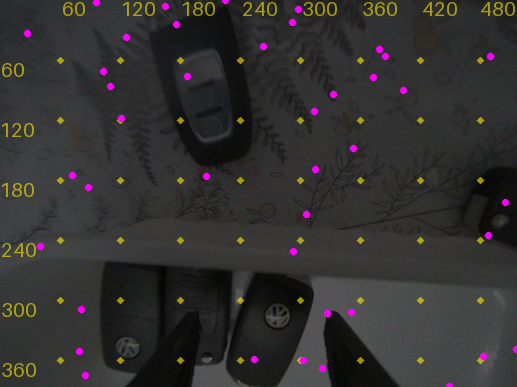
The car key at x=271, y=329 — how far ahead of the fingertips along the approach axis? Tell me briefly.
1 centimeter in the pointing direction.

